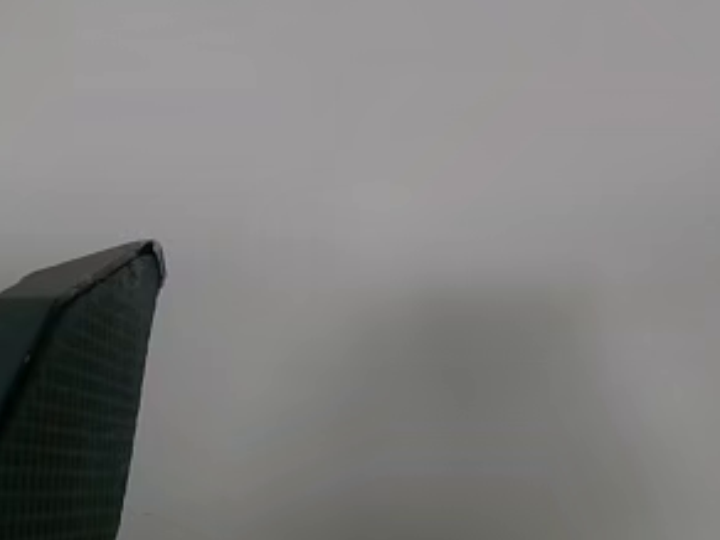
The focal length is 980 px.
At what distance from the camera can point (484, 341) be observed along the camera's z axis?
0.487 ft

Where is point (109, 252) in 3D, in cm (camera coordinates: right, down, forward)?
(-2.5, -0.2, 9.8)

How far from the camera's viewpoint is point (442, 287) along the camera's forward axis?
15.5 cm

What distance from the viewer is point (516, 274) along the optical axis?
15.6 centimetres

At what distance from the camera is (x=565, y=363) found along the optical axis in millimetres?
145

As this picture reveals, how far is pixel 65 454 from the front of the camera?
7.6 centimetres

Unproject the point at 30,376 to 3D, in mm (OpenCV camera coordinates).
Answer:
(-24, 8, 71)

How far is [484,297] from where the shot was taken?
6.02 inches

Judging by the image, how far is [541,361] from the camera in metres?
0.15

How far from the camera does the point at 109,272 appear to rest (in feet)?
0.29

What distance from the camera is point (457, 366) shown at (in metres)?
0.15

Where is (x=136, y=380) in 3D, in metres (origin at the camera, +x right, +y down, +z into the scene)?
(-0.022, 0.011, 0.097)
